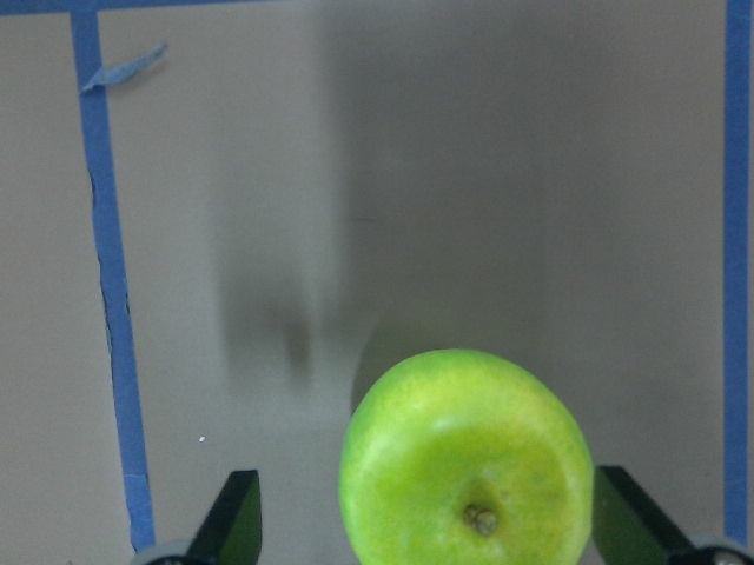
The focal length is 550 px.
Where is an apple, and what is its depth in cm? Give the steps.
Position in the image: (467, 470)
Endpoints: (342, 457), (590, 457)
Span in pixels = 590 - 342 = 248 px
True span ≈ 7.6 cm
Depth = focal length × true span / span in pixels = 550 × 7.6 / 248 = 16.9 cm
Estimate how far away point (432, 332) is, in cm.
21.0
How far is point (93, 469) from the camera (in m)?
0.21
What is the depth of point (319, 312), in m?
0.21
